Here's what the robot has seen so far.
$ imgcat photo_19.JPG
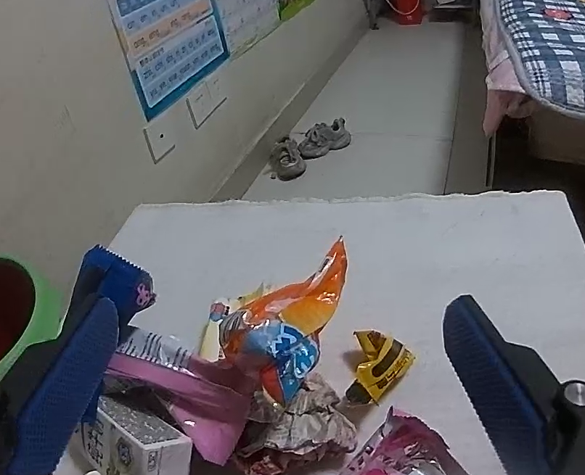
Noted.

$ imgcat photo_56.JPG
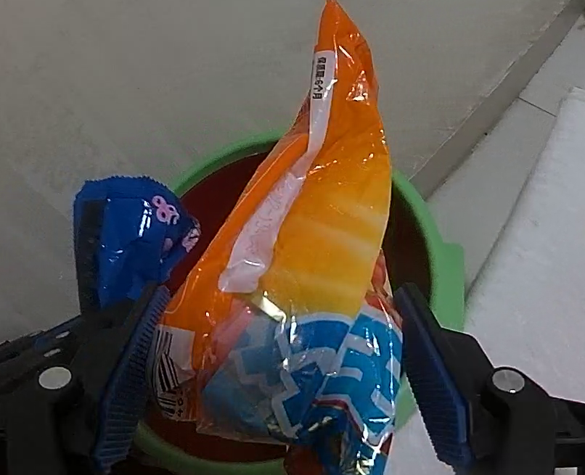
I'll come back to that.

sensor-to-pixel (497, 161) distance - 0.790 m
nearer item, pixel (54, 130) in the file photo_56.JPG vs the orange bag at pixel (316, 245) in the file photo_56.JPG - The orange bag at pixel (316, 245) in the file photo_56.JPG
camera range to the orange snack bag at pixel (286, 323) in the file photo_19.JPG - 0.254 m
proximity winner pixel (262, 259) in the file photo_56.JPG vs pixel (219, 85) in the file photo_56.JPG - Pixel (262, 259) in the file photo_56.JPG
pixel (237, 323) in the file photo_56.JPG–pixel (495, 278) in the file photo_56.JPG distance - 0.202 m
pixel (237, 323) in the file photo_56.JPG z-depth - 0.103 m
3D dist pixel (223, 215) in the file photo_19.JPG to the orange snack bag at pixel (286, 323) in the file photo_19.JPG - 0.294 m
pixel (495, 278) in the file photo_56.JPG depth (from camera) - 0.253 m
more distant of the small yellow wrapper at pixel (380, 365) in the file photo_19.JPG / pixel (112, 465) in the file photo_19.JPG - The small yellow wrapper at pixel (380, 365) in the file photo_19.JPG
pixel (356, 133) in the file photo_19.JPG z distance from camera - 1.510 m
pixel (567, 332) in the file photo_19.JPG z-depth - 0.324 m
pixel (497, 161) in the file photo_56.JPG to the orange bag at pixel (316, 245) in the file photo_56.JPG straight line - 0.796 m
